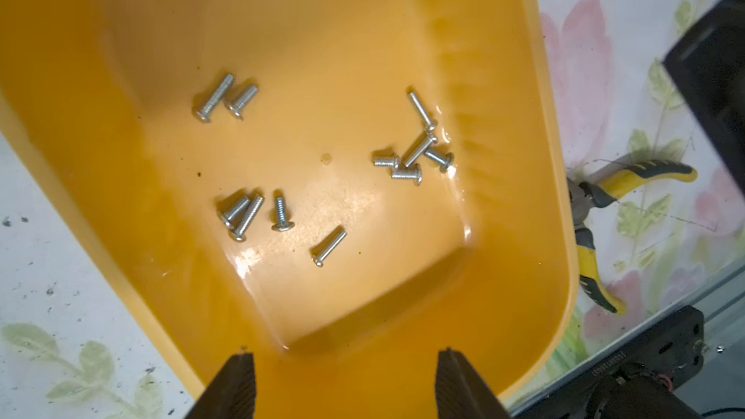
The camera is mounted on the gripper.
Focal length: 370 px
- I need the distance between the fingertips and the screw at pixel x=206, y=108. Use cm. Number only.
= 11.7
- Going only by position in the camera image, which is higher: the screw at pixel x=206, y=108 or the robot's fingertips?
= the screw at pixel x=206, y=108
